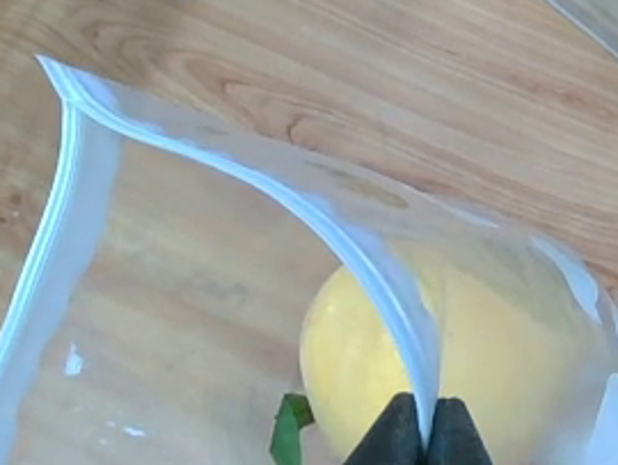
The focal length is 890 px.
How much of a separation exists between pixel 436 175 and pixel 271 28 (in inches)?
4.50

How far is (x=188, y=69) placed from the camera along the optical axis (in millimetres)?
456

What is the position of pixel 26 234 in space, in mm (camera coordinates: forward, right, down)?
(432, -126, 2)

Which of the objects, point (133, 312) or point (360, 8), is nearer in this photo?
point (133, 312)

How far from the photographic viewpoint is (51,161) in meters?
0.445

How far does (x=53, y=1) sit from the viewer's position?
18.90 inches

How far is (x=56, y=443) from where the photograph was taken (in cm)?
38.9

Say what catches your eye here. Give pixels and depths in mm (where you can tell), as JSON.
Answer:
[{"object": "bagged yellow fruit", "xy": [474, 356]}, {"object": "zip-top bag", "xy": [85, 447], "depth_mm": 387}]

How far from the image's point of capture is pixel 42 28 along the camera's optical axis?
47.4 cm

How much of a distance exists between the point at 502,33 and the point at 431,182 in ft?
0.294

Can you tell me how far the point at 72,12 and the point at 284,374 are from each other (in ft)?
0.716

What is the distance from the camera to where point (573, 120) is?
1.381ft

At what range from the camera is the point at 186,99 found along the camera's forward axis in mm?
449

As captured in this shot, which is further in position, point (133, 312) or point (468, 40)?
point (468, 40)

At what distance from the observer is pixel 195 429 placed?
38.3cm

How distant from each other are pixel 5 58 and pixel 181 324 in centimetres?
16.7

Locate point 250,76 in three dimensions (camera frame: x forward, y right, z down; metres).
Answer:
(0.450, -0.026, -0.075)

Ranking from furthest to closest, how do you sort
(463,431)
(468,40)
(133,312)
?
(468,40) → (133,312) → (463,431)
